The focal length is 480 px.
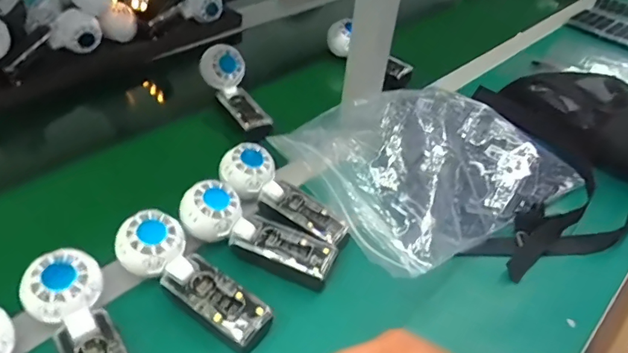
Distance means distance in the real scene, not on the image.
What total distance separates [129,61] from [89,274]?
1.713ft

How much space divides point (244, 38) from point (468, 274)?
0.669 meters

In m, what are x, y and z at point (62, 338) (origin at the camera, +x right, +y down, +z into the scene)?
(-0.209, 0.135, 0.395)

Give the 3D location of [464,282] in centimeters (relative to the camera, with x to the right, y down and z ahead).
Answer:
(15.9, 11.2, 50.0)

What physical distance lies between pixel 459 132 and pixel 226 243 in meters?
0.334

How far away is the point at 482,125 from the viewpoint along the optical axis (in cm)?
65.6

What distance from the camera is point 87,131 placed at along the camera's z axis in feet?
2.738

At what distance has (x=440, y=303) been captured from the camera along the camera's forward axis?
481 millimetres

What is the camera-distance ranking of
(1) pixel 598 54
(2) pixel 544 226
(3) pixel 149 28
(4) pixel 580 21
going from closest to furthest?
(2) pixel 544 226, (3) pixel 149 28, (1) pixel 598 54, (4) pixel 580 21

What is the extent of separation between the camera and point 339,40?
0.838 meters

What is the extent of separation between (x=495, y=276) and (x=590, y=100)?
1.087 feet

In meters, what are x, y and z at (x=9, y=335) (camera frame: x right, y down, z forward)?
(-0.250, 0.131, 0.390)

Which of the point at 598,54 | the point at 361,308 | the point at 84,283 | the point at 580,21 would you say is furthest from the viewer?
the point at 580,21

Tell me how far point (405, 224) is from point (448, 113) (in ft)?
0.706

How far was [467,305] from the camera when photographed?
48.4cm

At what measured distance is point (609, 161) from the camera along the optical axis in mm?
658

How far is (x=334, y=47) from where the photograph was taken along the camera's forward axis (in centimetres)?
85.2

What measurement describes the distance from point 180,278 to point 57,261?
10.7cm

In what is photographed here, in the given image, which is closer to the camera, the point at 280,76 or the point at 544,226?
the point at 544,226

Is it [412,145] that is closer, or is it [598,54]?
[412,145]

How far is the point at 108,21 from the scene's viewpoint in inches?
31.27

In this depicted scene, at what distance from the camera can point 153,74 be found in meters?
0.881

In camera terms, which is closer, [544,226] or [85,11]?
[544,226]
